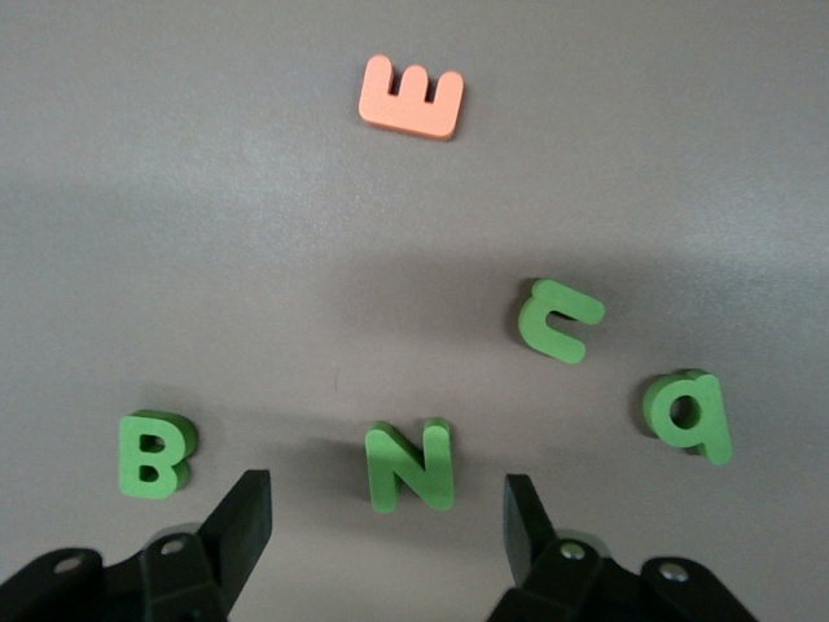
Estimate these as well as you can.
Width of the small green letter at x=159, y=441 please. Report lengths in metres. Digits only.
0.026
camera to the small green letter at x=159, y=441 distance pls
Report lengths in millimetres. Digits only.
189
